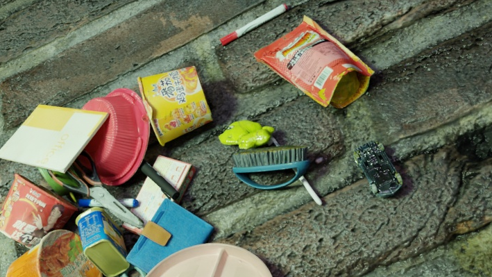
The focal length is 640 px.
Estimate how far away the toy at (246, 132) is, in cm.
114.8
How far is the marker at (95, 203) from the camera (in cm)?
120.9
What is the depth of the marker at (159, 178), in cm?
117.2
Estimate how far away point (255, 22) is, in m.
1.266
